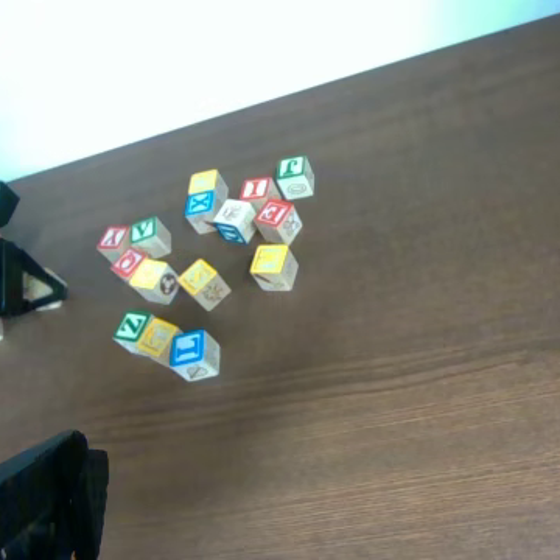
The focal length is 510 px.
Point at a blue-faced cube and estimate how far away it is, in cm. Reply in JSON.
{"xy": [193, 344], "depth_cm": 42.2}
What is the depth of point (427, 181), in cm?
49.9
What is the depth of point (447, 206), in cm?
47.5
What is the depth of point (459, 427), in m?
0.357
